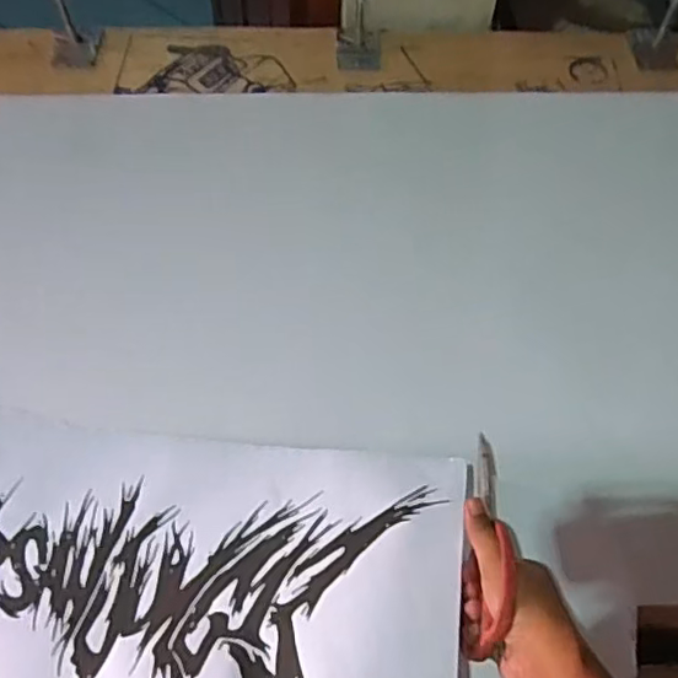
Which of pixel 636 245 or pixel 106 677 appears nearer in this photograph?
pixel 106 677

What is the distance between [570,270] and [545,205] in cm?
9.0

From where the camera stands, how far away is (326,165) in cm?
90.4

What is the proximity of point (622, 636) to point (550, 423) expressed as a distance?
28.6cm

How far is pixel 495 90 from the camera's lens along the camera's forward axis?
938mm

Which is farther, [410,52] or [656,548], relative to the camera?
[410,52]

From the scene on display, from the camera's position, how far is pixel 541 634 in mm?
459

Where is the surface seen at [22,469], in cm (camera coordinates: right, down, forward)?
(-29.2, 12.1, 66.2)

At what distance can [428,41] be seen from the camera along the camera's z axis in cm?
96.8

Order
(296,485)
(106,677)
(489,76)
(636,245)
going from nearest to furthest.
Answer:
(106,677), (296,485), (636,245), (489,76)

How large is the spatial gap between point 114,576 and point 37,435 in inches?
6.43

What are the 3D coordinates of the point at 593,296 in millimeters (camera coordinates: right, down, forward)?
(298, -50, 835)

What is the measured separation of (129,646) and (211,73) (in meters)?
0.696

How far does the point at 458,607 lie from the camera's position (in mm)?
513

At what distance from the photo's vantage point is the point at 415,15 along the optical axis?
3.313ft

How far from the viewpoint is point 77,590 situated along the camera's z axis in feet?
1.963

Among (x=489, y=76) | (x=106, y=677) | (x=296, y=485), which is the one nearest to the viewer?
(x=106, y=677)

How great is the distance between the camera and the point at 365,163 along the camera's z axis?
907mm

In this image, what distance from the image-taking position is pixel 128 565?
0.606 m

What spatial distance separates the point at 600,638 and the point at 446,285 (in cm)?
44.8

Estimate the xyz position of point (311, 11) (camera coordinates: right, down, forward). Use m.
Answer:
(-0.040, -0.474, 1.028)

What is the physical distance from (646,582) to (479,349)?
339mm
